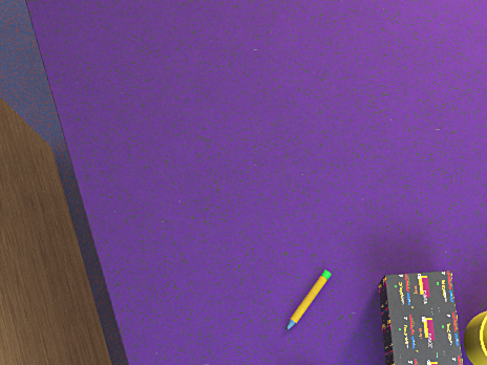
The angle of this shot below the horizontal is 71°.
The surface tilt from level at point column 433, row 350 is 0°.
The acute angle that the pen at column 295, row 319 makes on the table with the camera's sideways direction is 53°.
